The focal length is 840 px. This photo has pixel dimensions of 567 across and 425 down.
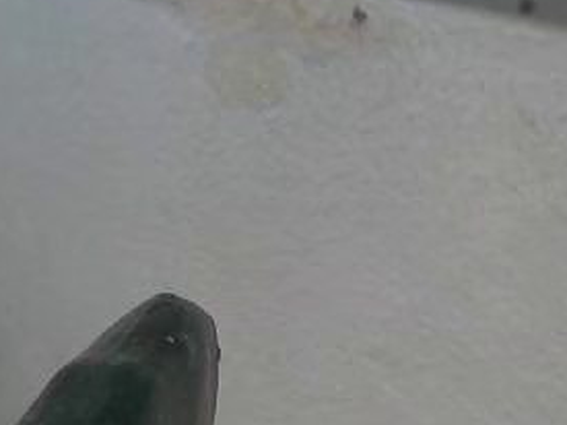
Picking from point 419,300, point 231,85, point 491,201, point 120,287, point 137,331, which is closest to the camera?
point 137,331

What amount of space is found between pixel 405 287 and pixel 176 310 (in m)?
0.16

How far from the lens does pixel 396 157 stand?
0.24 m

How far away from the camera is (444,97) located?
219mm

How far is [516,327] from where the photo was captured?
0.733 ft

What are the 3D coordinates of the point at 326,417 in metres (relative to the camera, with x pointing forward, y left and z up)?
(0.300, -0.016, -0.075)

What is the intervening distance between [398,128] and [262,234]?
0.255 ft

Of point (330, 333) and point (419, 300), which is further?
point (330, 333)

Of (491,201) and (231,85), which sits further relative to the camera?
(231,85)

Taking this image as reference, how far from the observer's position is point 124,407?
7.1 cm

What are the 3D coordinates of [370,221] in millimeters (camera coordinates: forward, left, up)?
(254, -27, -3)

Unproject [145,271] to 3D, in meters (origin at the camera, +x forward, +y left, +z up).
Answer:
(0.359, 0.058, -0.025)

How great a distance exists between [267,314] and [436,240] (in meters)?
0.09

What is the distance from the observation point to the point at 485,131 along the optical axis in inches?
8.37

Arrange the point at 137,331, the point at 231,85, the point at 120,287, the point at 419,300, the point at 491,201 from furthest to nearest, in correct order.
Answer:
the point at 120,287 > the point at 231,85 > the point at 419,300 > the point at 491,201 > the point at 137,331

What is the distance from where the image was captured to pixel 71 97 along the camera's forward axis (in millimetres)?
356

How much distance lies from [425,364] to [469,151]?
0.237 feet

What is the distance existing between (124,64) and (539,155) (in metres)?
0.17

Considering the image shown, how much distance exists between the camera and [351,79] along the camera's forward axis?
0.24 m

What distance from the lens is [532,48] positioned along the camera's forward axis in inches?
7.71

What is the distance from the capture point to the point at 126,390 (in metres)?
0.07

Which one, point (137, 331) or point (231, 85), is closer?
point (137, 331)

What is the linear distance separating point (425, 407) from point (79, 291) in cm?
21.2
